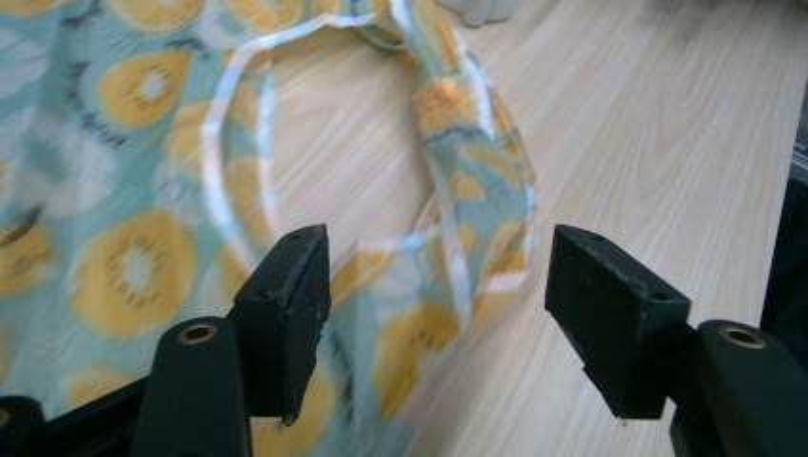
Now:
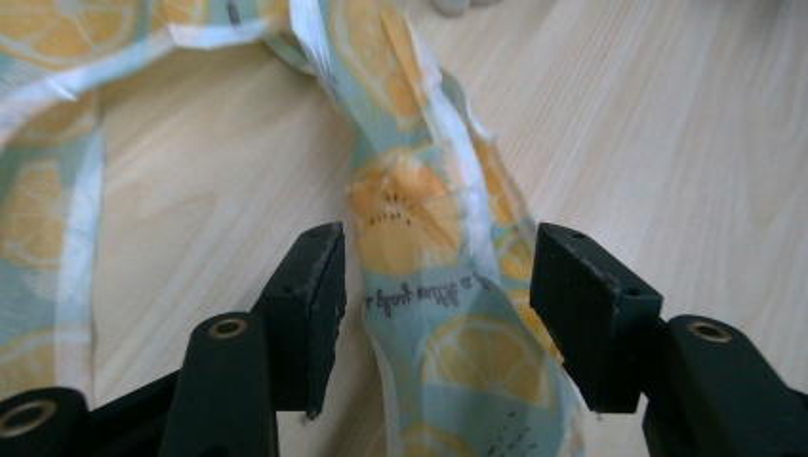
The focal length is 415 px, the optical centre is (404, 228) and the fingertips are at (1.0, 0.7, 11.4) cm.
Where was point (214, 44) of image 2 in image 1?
[344, 25]
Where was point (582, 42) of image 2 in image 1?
[556, 46]
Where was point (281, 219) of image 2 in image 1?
[370, 123]
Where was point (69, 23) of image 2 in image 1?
[269, 13]
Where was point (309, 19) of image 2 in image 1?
[401, 10]
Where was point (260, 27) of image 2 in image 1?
[368, 18]
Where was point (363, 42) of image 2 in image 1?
[427, 23]
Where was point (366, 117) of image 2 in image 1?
[428, 57]
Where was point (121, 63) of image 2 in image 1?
[295, 33]
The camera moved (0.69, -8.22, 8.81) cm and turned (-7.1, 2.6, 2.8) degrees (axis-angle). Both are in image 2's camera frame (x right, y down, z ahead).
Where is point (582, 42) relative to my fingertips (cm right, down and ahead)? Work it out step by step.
In image 1: (556, 46)
Lens distortion: small
Corrected for the turn = (556, 46) rotated by (7.1, -2.6, -2.8) degrees = (533, -23)
Shift in y = -23 - 42 = -65 px
Pixels from centre = -23 - 228 = -251 px
Depth = (focal length * move down - pixels from centre * move ahead) / shift = (415 * (-8.22) - (-251) * 8.81) / (-65) = (-3411.3 - (-2211.31)) / (-65) = -1199.99 / (-65) = 18.5 cm
Right of the camera = (x - centre x) * depth / focal length = (582 - 404) * 18.5 / 415 = 7.9 cm
Down from the camera = (y - centre y) * depth / focal length = (42 - 228) * 18.5 / 415 = -8.3 cm
Offset = (right, down, depth) - fingertips = (7.9, -8.3, 18.5) - (1.0, 0.7, 11.4) = (6.9, -9.0, 7.1) cm
Between the fingers? no
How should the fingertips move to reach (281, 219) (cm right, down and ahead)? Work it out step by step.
In image 1: (370, 123)
Lens distortion: small
Corrected for the turn = (370, 123) rotated by (7.1, -2.6, -2.8) degrees = (343, 68)
Shift in y = 68 - 219 = -151 px
Pixels from centre = 68 - 228 = -160 px
Depth = (focal length * move down - pixels from centre * move ahead) / shift = (415 * (-8.22) - (-160) * 8.81) / (-151) = (-3411.3 - (-1409.6)) / (-151) = -2001.7 / (-151) = 13.3 cm
Right of the camera = (x - centre x) * depth / focal length = (281 - 404) * 13.3 / 415 = -3.9 cm
Down from the camera = (y - centre y) * depth / focal length = (219 - 228) * 13.3 / 415 = -0.3 cm
Offset = (right, down, depth) - fingertips = (-3.9, -0.3, 13.3) - (1.0, 0.7, 11.4) = (-4.9, -1.0, 1.9) cm
Between the fingers? no
